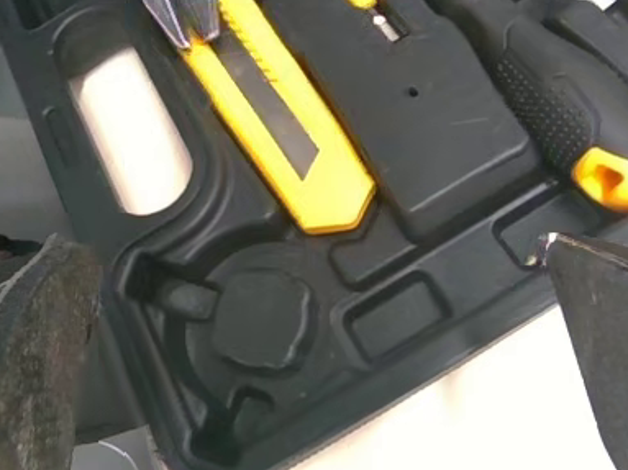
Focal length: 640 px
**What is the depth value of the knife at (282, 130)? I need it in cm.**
18.7 centimeters

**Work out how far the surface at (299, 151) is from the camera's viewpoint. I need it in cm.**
18.4 centimeters

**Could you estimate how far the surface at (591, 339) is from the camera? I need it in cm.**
9.2 centimeters

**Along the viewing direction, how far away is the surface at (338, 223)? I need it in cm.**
17.4 centimeters

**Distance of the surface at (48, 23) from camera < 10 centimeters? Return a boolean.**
false

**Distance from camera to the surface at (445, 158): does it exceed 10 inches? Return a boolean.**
false

